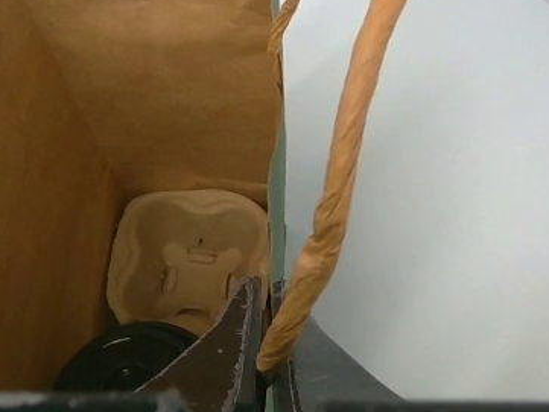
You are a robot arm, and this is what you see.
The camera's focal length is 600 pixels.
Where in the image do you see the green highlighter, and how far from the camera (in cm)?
not in the image

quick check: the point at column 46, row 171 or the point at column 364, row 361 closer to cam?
the point at column 46, row 171

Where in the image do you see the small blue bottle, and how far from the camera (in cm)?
not visible

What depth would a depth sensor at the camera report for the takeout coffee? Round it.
31 cm

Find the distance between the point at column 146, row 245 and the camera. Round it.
39 cm

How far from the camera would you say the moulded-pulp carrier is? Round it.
40 cm

